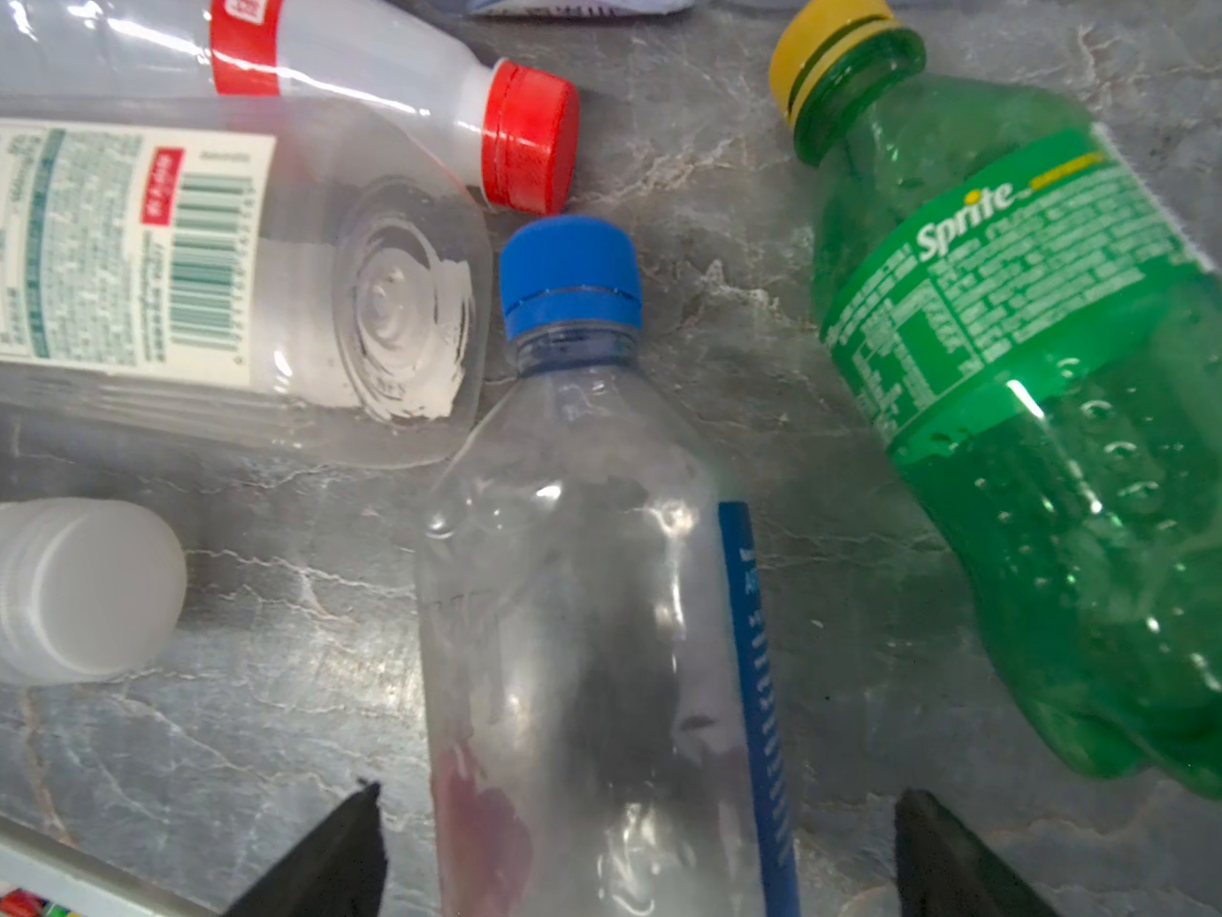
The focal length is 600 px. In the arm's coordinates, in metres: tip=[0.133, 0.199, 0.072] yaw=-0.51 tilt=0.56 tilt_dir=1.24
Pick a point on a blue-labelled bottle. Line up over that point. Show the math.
Blue-labelled bottle: at (614, 820)
Spot straight below the gripper: (631, 825)
Gap right in the picture ≈ -0.002 m
Gap up in the picture ≈ 0.002 m
Picture right, in the arm's axes = (cos(yaw), sin(yaw)) = (cos(-0.51), sin(-0.51)) = (0.873, -0.488)
Picture up, in the arm's axes = (-sin(yaw), cos(yaw)) = (0.488, 0.873)
Move = gap right · picture right + gap up · picture up = -0.002 · (0.873, -0.488) + 0.002 · (0.488, 0.873) = (-0.001, 0.003) m
New position = tip + move = (0.133, 0.199) + (-0.001, 0.003) = (0.132, 0.202) m
Distance to move = √((-0.001)² + 0.003²) = 0.003 m
Already lined up (within 0.02 m)? 0.003 < 0.02, so yes
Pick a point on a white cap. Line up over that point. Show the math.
White cap: at (65, 587)
Spot straight below the gripper: (631, 825)
Gap right in the picture ≈ -0.125 m
Gap up in the picture ≈ 0.033 m
Picture right, in the arm's axes = (cos(yaw), sin(yaw)) = (cos(-0.51), sin(-0.51)) = (0.873, -0.488)
Picture up, in the arm's axes = (-sin(yaw), cos(yaw)) = (0.488, 0.873)
Move = gap right · picture right + gap up · picture up = -0.125 · (0.873, -0.488) + 0.033 · (0.488, 0.873) = (-0.093, 0.090) m
New position = tip + move = (0.133, 0.199) + (-0.093, 0.090) = (0.040, 0.289) m
Distance to move = √((-0.093)² + 0.090²) = 0.129 m
Already lined up (within 0.02 m)? 0.129 ≥ 0.02, so no
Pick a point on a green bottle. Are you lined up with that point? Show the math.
Green bottle: at (1215, 595)
Spot straight below the gripper: (631, 825)
Gap right in the picture ≈ 0.086 m
Gap up in the picture ≈ 0.034 m
Picture right, in the arm's axes = (cos(yaw), sin(yaw)) = (cos(-0.51), sin(-0.51)) = (0.873, -0.488)
Picture up, in the arm's axes = (-sin(yaw), cos(yaw)) = (0.488, 0.873)
Move = gap right · picture right + gap up · picture up = 0.086 · (0.873, -0.488) + 0.034 · (0.488, 0.873) = (0.092, -0.012) m
New position = tip + move = (0.133, 0.199) + (0.092, -0.012) = (0.225, 0.187) m
Distance to move = √(0.092² + (-0.012)²) = 0.093 m
Lined up (within 0.02 m)? 0.093 ≥ 0.02, so no
